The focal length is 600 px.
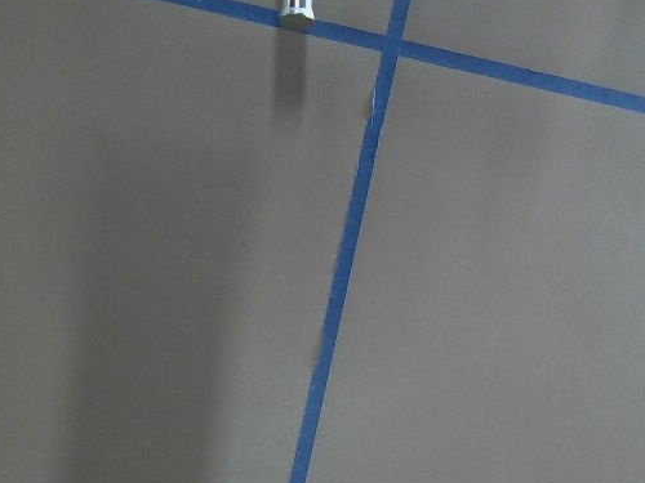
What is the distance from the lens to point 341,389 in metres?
0.37

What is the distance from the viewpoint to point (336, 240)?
1.217ft

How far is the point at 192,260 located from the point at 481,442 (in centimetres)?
21.5

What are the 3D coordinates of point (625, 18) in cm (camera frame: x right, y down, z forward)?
(19.3, -14.2, 37.3)

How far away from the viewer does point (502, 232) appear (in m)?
0.37

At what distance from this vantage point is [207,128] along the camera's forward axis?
1.214 ft

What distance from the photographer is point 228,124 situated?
0.37m

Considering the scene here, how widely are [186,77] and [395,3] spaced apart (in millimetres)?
136

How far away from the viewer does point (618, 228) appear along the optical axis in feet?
1.22

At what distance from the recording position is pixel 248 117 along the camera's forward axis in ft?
1.22

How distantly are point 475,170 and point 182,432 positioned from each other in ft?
0.80

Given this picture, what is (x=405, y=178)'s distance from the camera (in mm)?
371

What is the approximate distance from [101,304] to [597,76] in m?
0.34

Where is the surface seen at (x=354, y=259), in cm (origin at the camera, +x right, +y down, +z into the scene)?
(2.0, 1.1, 37.1)

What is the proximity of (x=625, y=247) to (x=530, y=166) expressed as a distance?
0.08 meters

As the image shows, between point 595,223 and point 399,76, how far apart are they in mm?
156

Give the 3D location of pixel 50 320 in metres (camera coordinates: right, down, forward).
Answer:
(-0.163, 0.048, 0.369)

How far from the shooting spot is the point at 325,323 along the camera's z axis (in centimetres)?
37.1
